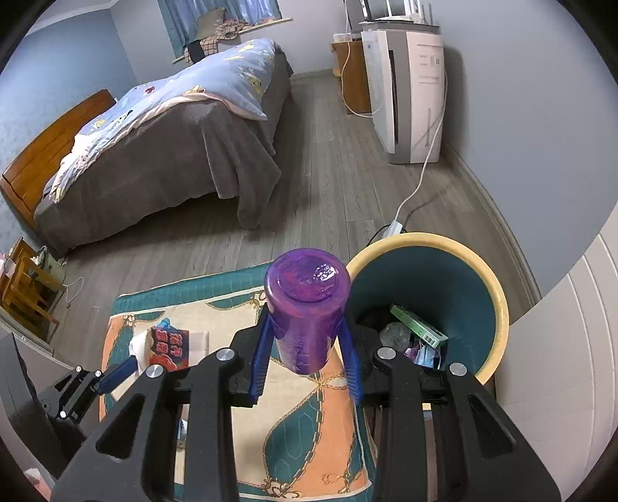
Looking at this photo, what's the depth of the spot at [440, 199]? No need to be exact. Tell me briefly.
About 29 inches.
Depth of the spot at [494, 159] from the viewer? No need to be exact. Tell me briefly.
Roughly 20 inches from the viewpoint.
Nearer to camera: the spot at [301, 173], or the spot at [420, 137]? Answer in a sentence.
The spot at [420, 137] is nearer.
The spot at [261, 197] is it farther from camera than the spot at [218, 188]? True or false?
true
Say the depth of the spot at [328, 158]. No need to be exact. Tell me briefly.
Looks like 40 inches.
